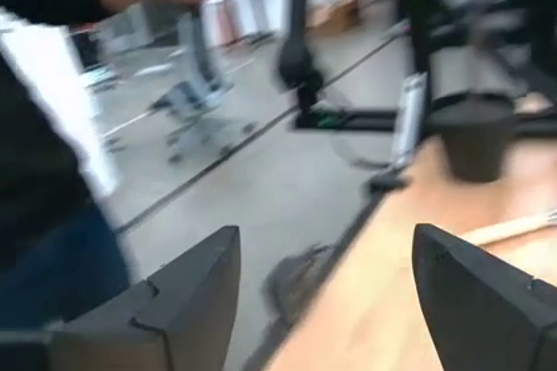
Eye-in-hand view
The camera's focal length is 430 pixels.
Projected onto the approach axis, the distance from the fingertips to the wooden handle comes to 31.5 cm.
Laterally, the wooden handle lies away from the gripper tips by 20.6 cm to the right.
